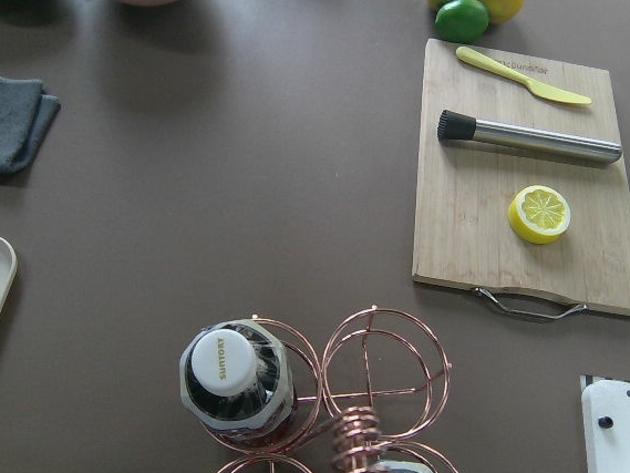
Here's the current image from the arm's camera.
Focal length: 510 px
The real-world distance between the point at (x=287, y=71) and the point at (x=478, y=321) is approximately 0.362 m.
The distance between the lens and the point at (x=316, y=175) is 0.558 m.
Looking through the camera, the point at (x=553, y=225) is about 0.516 m away.
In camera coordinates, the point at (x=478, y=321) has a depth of 0.498 m.
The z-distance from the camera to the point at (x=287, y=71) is 0.621 m.
